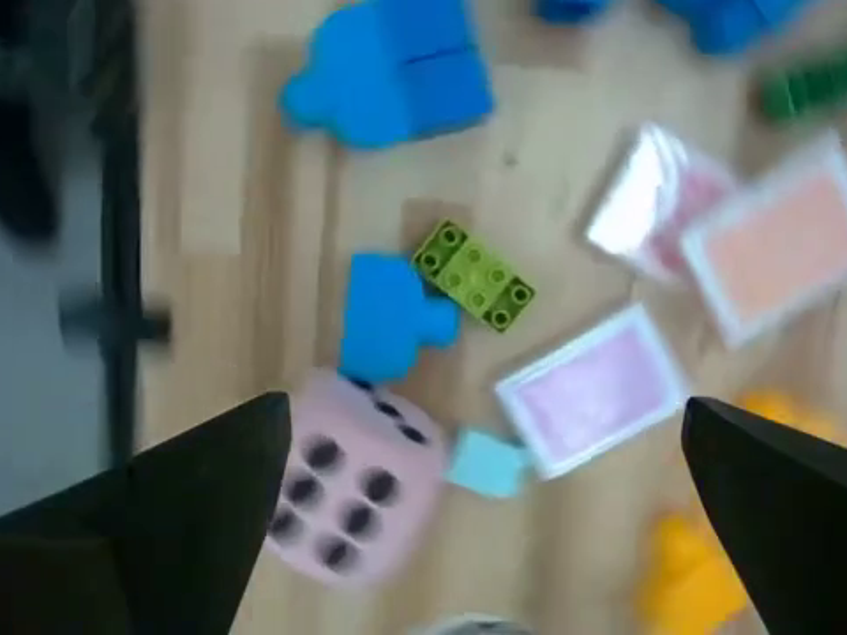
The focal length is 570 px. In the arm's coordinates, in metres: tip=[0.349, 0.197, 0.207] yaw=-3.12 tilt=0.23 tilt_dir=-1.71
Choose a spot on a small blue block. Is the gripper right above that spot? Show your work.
Small blue block: pixel (392, 318)
Spot straight below the gripper: (442, 308)
Error right in the picture ≈ -0.026 m
Error up in the picture ≈ -0.004 m
Picture right, in the arm's axes = (cos(yaw), sin(yaw)) = (cos(-3.12), sin(-3.12)) = (-1.000, -0.022)
Picture up, in the arm's axes = (-sin(yaw), cos(yaw)) = (0.022, -1.000)
Move = error right · picture right + error up · picture up = -0.026 · (-1.000, -0.022) + (-0.004) · (0.022, -1.000) = (0.026, 0.005) m
Target = tip + move = (0.349, 0.197) + (0.026, 0.005) = (0.375, 0.202) m
Distance to move = √(0.026² + 0.005²) = 0.026 m
Lined up (within 0.02 m)? 0.026 ≥ 0.02, so no
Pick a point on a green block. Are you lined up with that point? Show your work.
Green block: pixel (472, 279)
Spot straight below the gripper: (442, 308)
Error right in the picture ≈ 0.015 m
Error up in the picture ≈ 0.015 m
Picture right, in the arm's axes = (cos(yaw), sin(yaw)) = (cos(-3.12), sin(-3.12)) = (-1.000, -0.022)
Picture up, in the arm's axes = (-sin(yaw), cos(yaw)) = (0.022, -1.000)
Move = error right · picture right + error up · picture up = 0.015 · (-1.000, -0.022) + 0.015 · (0.022, -1.000) = (-0.015, -0.015) m
Target = tip + move = (0.349, 0.197) + (-0.015, -0.015) = (0.334, 0.182) m
Distance to move = √((-0.015)² + (-0.015)²) = 0.021 m
Lined up (within 0.02 m)? 0.021 ≥ 0.02, so no
